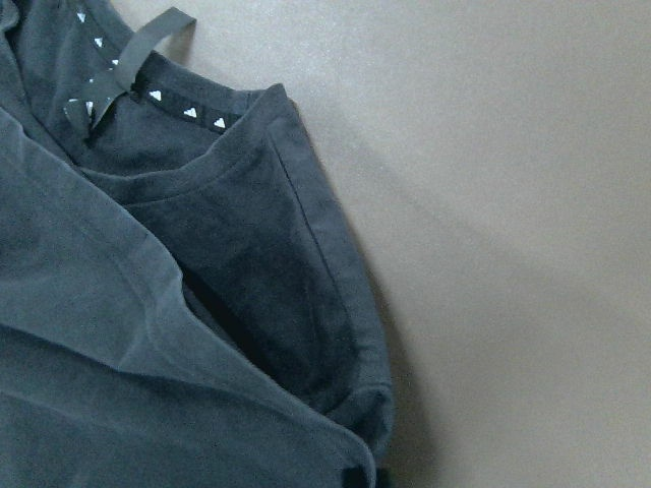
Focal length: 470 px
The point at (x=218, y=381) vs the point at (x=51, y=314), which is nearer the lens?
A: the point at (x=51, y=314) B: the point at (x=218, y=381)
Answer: B: the point at (x=218, y=381)
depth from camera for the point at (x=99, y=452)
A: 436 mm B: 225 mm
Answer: B: 225 mm
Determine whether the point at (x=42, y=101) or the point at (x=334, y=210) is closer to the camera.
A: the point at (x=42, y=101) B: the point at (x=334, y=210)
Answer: B: the point at (x=334, y=210)
